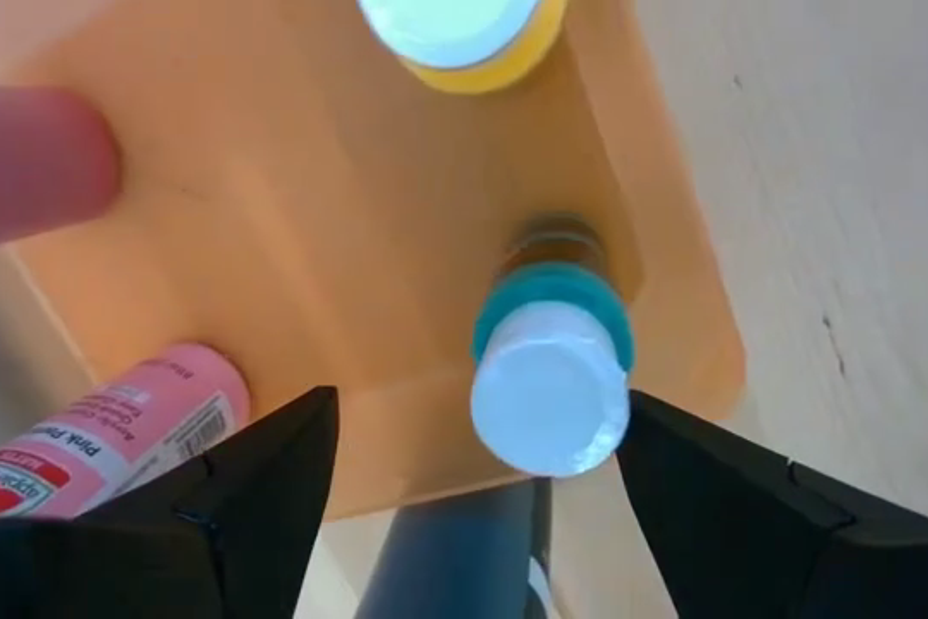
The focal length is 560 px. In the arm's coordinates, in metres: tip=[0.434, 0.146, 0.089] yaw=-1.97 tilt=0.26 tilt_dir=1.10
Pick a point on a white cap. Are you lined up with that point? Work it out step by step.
White cap: pixel (549, 389)
Where the gripper would land: (474, 412)
Offset right in the image: about 0.014 m
Offset up in the image: about 0.013 m
Image right, in the arm's axes = (cos(yaw), sin(yaw)) = (cos(-1.97), sin(-1.97)) = (-0.389, -0.921)
Image up, in the arm's axes = (-sin(yaw), cos(yaw)) = (0.921, -0.389)
Move = offset right * image right + offset up * image up = 0.014 * (-0.389, -0.921) + 0.013 * (0.921, -0.389) = (0.007, -0.018) m
New position = tip + move = (0.434, 0.146) + (0.007, -0.018) = (0.441, 0.128) m
Distance to move = sqrt(0.007^2 + (-0.018)^2) = 0.019 m
Lined up (within 0.02 m)? 0.019 < 0.02, so yes
